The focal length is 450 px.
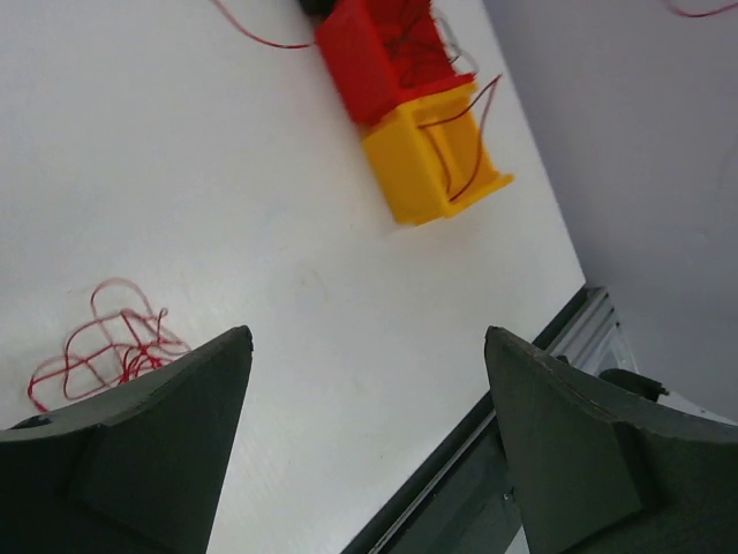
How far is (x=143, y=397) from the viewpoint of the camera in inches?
3.39

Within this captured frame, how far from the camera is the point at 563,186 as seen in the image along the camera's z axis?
2.562 ft

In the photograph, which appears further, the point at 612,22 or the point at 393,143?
the point at 612,22

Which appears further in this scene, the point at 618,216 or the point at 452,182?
the point at 618,216

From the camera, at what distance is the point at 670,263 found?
0.72m

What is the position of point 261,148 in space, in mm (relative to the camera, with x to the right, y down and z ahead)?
(-102, -124, 415)

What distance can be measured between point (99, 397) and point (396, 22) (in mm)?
554

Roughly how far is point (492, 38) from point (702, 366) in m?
0.64

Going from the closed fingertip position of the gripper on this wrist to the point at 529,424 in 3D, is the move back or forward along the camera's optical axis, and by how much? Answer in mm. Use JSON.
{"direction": "back", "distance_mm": 42}

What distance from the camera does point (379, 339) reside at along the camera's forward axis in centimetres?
47.0

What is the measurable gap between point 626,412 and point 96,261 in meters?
0.34

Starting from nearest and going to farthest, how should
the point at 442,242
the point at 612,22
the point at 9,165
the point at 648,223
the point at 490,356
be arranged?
the point at 490,356, the point at 9,165, the point at 442,242, the point at 612,22, the point at 648,223

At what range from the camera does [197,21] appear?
39.2 centimetres

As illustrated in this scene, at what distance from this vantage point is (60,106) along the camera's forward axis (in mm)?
318

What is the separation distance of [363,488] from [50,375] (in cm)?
28.1

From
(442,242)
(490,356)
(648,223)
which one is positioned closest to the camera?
(490,356)

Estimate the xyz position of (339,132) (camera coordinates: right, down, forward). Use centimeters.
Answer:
(-3.4, -15.9, 47.5)

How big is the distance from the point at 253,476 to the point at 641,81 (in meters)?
0.72

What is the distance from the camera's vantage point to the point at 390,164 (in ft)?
1.56

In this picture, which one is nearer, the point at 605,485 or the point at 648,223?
the point at 605,485

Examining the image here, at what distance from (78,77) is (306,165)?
0.19 m

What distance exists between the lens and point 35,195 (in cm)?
30.1

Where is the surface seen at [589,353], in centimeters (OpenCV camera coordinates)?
(35.9, 11.5, 74.1)

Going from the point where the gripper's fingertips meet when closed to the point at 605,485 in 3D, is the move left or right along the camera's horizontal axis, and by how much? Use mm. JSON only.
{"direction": "right", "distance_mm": 40}

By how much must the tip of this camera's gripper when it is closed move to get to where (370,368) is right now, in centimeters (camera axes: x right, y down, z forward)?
(0.0, 6.9, 30.9)

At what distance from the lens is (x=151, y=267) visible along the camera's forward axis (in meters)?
0.34

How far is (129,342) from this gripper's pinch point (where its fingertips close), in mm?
248
